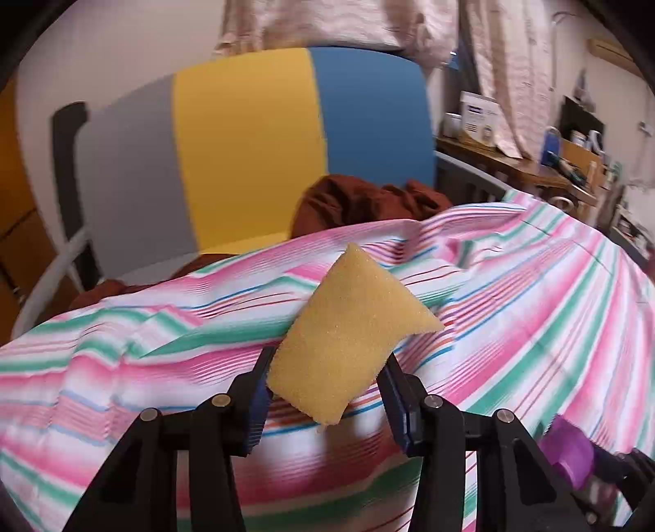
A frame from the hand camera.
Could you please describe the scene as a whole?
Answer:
This is an indoor room with a pink, green and white striped cloth filling much of the foreground, where black gripper parts and a soft-looking yellow piece can be seen. Behind it is a backrest with grey, yellow and blue panels and some brown fabric. Pale curtains and a cluttered wooden desk are in the background.
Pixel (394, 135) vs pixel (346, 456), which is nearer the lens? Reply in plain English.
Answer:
Pixel (346, 456).
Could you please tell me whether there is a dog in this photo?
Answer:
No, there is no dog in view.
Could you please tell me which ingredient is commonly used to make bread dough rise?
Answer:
Yeast
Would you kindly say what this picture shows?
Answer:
A yellow, sponge-like piece is in front of black gripper fingers, with a colourful striped cloth behind it.
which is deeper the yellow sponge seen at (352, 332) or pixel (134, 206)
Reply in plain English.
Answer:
Pixel (134, 206) is further away.
